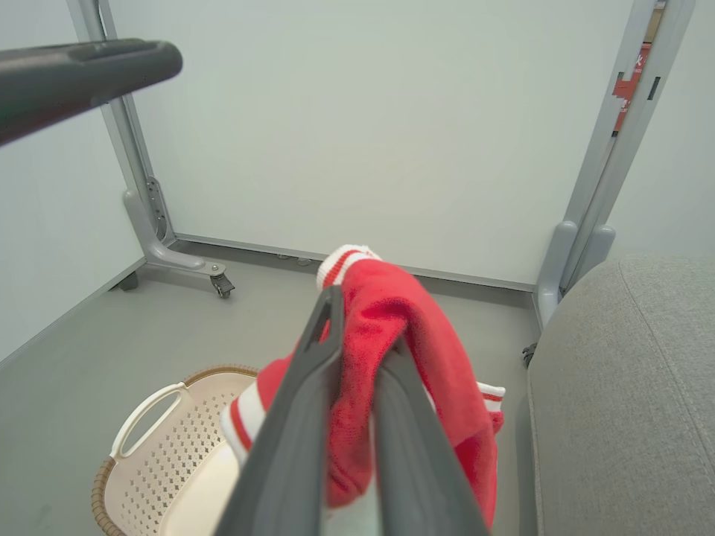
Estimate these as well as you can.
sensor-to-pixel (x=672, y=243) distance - 708 mm
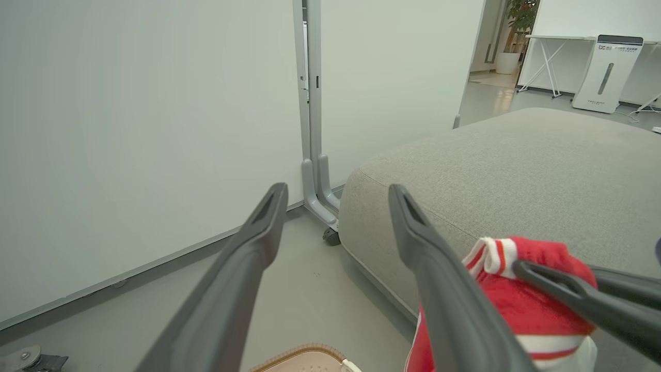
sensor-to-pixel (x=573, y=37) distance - 2592 mm
